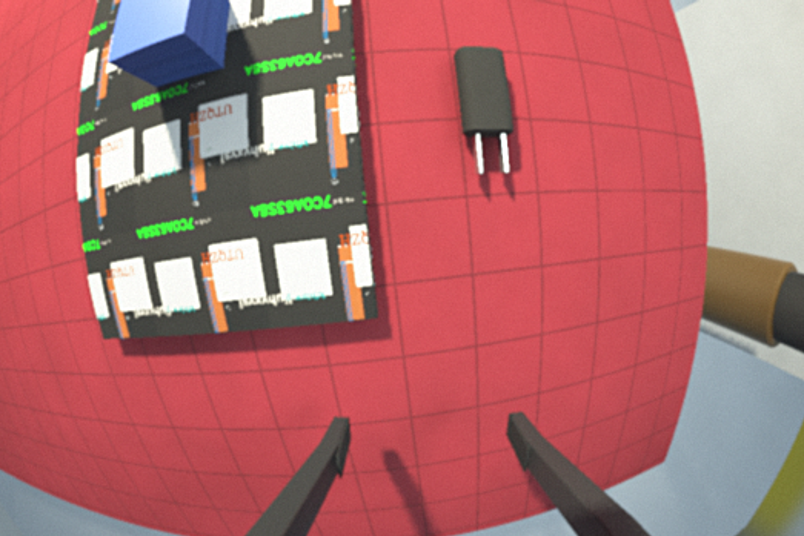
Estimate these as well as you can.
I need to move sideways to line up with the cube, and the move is 102 mm left.
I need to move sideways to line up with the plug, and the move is 24 mm right.
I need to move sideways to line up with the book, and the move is 92 mm left.
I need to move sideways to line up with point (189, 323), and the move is 120 mm left.
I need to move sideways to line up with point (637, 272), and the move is 133 mm right.
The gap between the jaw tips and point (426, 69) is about 170 mm.
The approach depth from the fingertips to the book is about 11 mm.
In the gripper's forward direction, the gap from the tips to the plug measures 15 mm.
